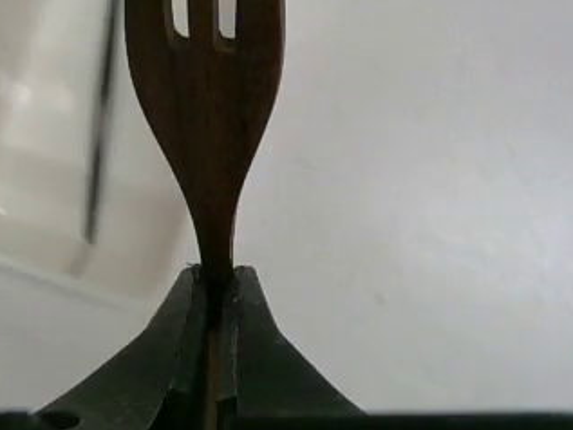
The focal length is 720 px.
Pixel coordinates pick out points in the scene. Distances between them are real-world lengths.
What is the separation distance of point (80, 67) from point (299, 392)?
338 millimetres

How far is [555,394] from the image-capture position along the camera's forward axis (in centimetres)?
36.9

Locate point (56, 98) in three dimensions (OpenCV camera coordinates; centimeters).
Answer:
(-12.6, -6.4, 38.3)

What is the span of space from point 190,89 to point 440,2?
0.953ft

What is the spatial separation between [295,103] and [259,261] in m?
0.087

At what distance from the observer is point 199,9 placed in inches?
5.13

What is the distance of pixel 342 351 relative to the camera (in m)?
0.373

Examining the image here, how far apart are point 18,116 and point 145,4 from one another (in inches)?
10.99

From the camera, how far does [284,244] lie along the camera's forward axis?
0.379 metres

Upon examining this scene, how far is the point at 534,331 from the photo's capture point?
37.2 centimetres

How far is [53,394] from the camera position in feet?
1.233

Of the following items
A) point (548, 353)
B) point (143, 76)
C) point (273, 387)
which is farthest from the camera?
point (548, 353)

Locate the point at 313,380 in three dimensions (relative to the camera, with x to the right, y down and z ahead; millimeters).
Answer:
(3, 20, 89)

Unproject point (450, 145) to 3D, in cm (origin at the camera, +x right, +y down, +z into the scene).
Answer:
(8.6, -3.7, 38.1)

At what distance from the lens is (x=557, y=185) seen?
378 millimetres

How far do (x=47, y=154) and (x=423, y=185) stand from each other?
202 mm

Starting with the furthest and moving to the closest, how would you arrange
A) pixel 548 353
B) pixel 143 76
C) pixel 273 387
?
1. pixel 548 353
2. pixel 143 76
3. pixel 273 387

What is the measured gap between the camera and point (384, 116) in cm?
38.3

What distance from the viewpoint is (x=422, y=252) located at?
37.7 centimetres

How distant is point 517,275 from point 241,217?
0.479ft

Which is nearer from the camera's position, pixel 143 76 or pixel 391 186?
pixel 143 76

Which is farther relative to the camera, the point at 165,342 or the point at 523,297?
the point at 523,297

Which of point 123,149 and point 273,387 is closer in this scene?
point 273,387
